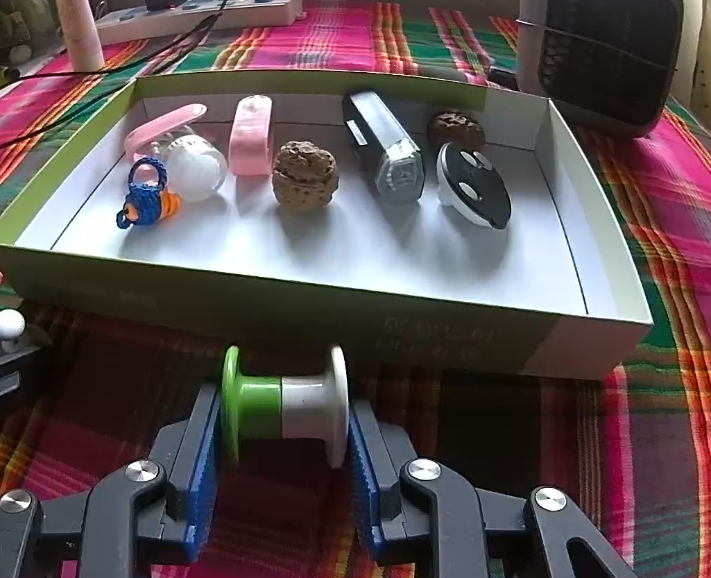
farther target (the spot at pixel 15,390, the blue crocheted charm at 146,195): The blue crocheted charm at 146,195.
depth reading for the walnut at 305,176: 16.4 centimeters.
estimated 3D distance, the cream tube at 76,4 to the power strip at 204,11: 13.7 centimeters.
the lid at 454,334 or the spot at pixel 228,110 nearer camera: The lid at 454,334.
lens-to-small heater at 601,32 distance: 20.1 centimeters.
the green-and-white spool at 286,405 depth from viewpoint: 9.8 centimeters.
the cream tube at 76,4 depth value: 25.8 centimeters.
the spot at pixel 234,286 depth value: 11.7 centimeters.
